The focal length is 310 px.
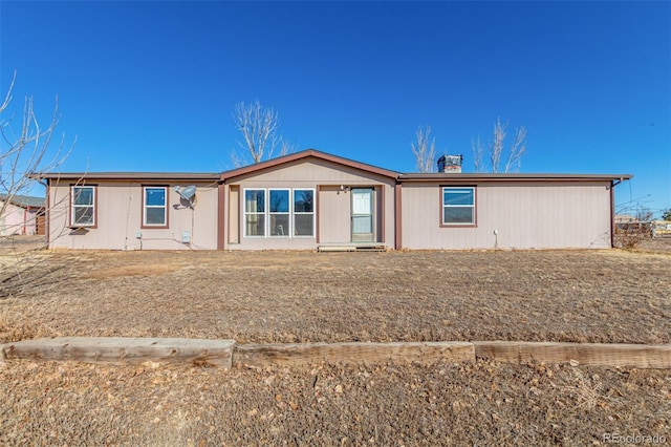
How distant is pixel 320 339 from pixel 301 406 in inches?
29.9

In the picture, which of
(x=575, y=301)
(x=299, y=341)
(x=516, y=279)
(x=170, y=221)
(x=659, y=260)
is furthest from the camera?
(x=170, y=221)

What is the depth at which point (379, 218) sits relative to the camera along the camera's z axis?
10.6 m

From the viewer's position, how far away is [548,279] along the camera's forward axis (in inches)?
210

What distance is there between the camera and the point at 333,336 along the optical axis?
2.84m

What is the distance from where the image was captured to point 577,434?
1789 mm

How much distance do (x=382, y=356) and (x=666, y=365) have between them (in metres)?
2.23

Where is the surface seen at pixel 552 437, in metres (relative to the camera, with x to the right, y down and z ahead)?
(1.23, 1.22, 1.78)

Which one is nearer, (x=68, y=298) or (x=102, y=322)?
(x=102, y=322)

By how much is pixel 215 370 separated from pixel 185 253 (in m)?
7.91

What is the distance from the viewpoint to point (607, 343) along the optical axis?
2.66m

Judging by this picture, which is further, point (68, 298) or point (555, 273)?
point (555, 273)

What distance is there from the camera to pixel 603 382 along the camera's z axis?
2.27 metres

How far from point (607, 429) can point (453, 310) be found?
1797 millimetres

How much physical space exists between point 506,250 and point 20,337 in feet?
36.5

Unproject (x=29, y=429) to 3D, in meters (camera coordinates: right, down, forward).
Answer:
(-1.80, 1.21, 1.83)

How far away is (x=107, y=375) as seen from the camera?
239 centimetres

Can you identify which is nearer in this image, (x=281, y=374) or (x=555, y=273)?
(x=281, y=374)

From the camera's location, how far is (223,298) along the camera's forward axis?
164 inches

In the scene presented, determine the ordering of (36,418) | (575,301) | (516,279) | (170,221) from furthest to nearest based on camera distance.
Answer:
(170,221)
(516,279)
(575,301)
(36,418)

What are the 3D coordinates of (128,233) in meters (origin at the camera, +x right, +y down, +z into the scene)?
(-6.69, 0.32, 10.07)

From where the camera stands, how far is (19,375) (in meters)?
2.38

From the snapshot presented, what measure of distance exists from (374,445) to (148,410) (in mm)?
1448
